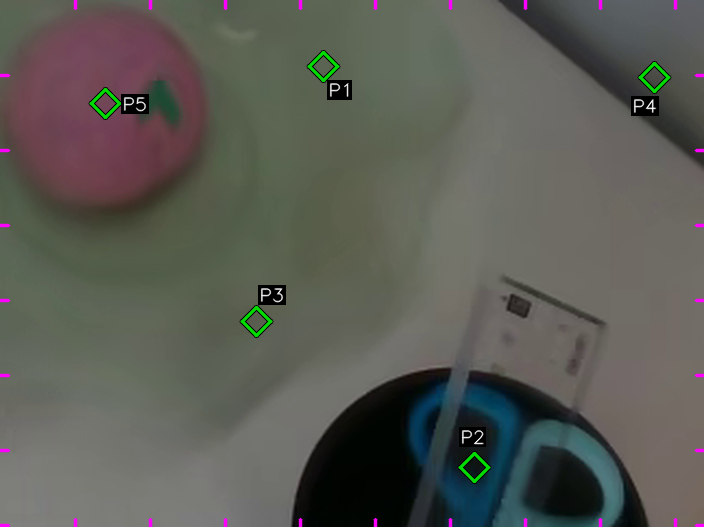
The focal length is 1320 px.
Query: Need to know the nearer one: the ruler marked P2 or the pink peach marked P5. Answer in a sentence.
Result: Pretty sure it's the ruler.
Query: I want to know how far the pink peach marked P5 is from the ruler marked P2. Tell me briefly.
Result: Approximately 0.162 m.
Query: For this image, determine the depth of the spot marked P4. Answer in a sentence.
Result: The camera is 0.477 m from the spot marked P4.
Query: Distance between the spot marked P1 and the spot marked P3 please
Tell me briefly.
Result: Looks like 0.092 m.
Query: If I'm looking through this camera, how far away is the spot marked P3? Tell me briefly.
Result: About 0.435 m.
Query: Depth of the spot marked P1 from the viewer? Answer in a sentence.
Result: It's 0.454 m away.
